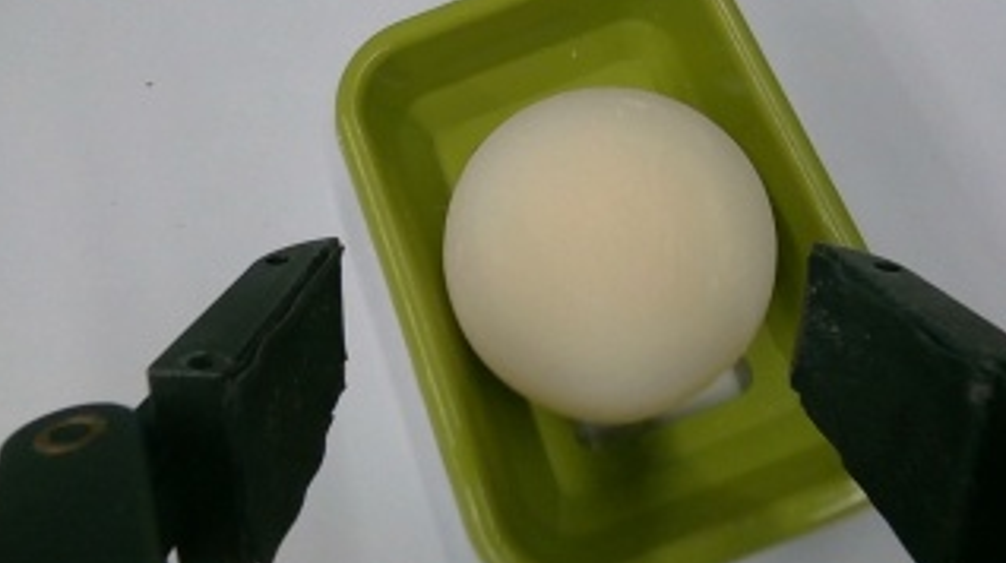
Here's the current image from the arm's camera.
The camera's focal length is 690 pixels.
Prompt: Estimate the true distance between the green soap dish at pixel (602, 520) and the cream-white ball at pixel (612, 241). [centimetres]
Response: 6.0 cm

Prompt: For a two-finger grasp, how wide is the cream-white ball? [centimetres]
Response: 6.4 cm

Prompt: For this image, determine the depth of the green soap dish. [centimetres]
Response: 14.1 cm

